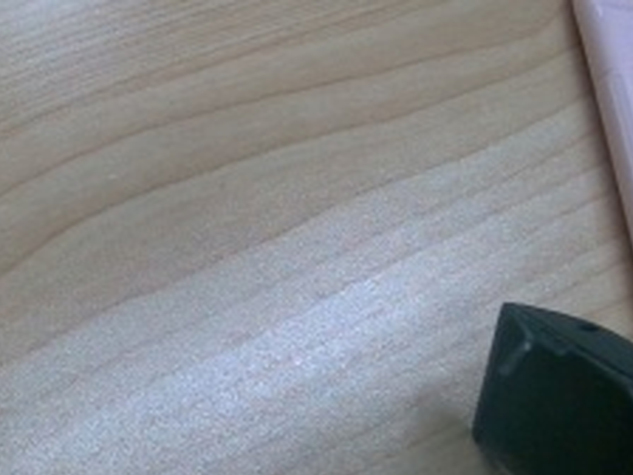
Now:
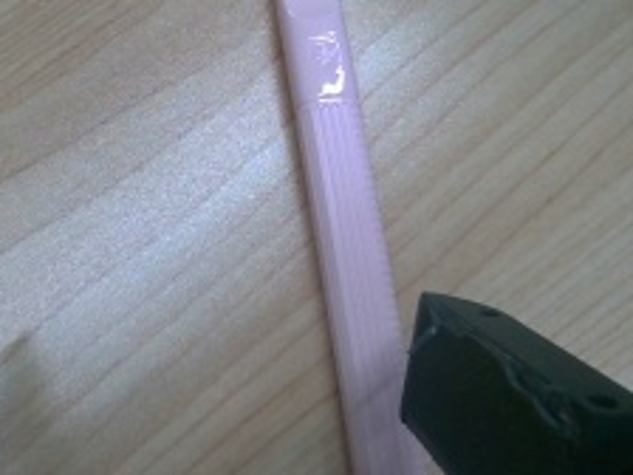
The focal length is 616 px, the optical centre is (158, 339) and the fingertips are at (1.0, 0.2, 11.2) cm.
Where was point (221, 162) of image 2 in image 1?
[513, 115]
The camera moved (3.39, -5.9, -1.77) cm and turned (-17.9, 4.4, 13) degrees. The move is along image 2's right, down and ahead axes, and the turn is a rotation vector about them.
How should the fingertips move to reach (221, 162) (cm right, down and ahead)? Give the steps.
Match in image 1: (513, 115)
Lens distortion: small
With the camera's turn undone = (513, 115) rotated by (17.9, -4.4, -13) degrees = (427, -212)
Disparity in y = -212 − 162 = -374 px
Pixels from centre = -212 − 339 = -551 px
Depth = (focal length × move down − pixels from centre × move ahead) / disparity = (616 × (-5.9) − (-551) × (-1.77)) / (-374) = (-3634.4 − 975.27) / (-374) = -4609.67 / (-374) = 12.3 cm
Right of the camera = (x − centre x) × depth / focal length = (221 − 158) × 12.3 / 616 = 1.3 cm
Down from the camera = (y − centre y) × depth / focal length = (162 − 339) × 12.3 / 616 = -3.5 cm
Offset = (right, down, depth) − fingertips = (1.3, -3.5, 12.3) − (1.0, 0.2, 11.2) = (0.3, -3.7, 1.1) cm
Between the fingers? no
